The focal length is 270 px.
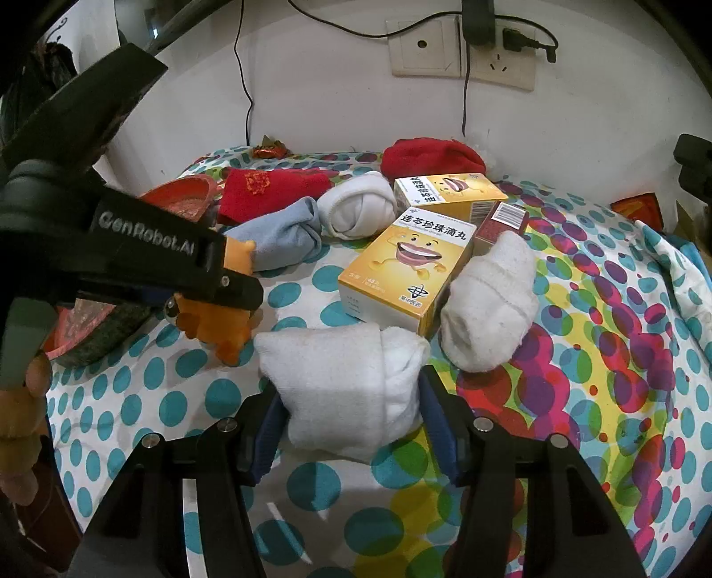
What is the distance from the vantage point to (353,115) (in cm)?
31.0

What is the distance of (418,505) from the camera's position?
0.294ft

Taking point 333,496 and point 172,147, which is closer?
point 333,496

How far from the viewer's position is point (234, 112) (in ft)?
1.23

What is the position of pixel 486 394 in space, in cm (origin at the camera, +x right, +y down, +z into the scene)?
(6.4, 4.5, 11.8)

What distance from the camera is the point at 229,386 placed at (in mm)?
139

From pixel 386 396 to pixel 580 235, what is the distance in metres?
0.24

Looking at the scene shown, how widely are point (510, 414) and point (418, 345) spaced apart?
63 millimetres

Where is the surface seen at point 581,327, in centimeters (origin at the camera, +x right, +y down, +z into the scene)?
(14.4, 1.6, 13.0)

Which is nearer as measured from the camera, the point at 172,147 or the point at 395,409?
the point at 395,409

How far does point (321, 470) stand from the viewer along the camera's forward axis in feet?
0.35

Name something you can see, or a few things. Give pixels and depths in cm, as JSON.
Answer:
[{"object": "toy", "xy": [213, 324], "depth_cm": 13.1}, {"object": "rolled white sock", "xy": [342, 373], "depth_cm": 9.0}]

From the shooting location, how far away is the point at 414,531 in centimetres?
8.2

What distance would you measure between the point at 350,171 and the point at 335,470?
0.31m

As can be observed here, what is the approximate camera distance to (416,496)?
93 millimetres

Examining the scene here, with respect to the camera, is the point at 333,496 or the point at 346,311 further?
the point at 346,311

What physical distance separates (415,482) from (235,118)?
0.56 meters

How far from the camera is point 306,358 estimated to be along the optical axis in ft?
0.31
